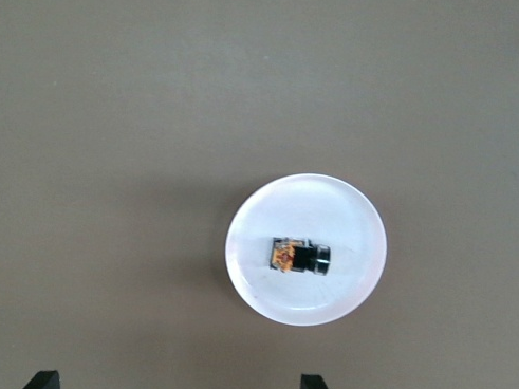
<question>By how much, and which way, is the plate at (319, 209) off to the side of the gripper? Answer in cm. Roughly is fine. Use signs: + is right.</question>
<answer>+14</answer>
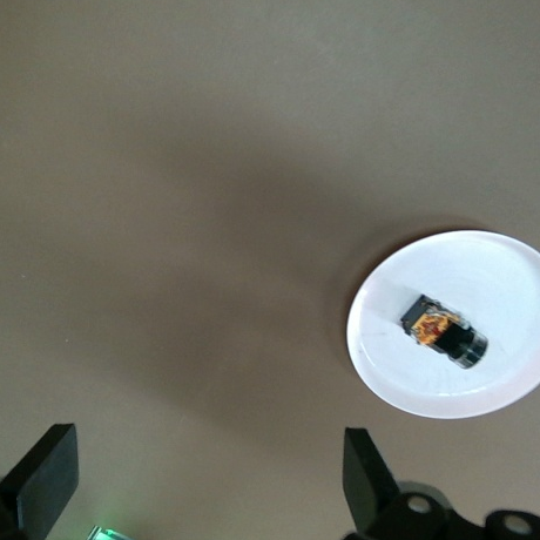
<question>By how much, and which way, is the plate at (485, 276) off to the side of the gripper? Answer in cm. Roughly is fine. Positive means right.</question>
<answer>+22</answer>
